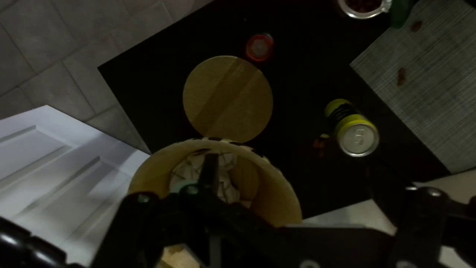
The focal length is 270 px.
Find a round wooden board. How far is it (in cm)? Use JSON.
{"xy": [228, 98], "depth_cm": 54.6}
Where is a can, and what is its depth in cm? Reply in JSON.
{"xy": [357, 137], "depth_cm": 40.6}
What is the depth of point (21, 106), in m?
1.490
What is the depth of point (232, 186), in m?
0.547
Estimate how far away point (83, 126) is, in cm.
143.6
